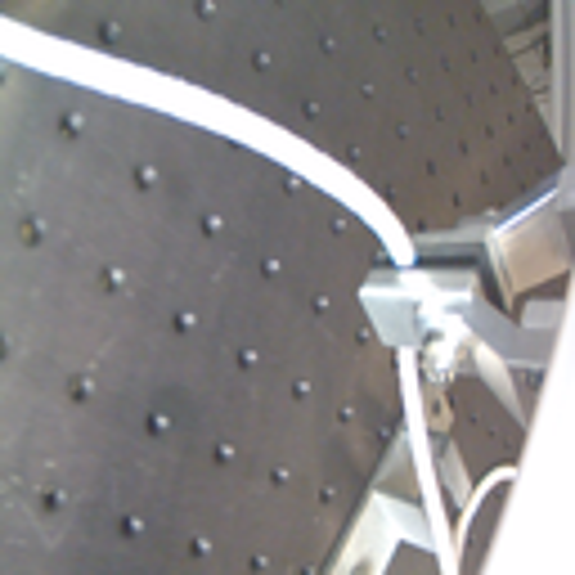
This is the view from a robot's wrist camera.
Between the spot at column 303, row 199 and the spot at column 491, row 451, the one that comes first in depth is the spot at column 303, row 199.
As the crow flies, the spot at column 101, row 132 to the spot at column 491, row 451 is 247 mm.
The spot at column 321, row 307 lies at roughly 176 mm from the camera.
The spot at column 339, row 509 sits 181 mm from the camera.
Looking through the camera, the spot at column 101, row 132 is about 126 mm away.
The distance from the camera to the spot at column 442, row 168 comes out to 229 mm.
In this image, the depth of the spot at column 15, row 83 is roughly 111 mm.
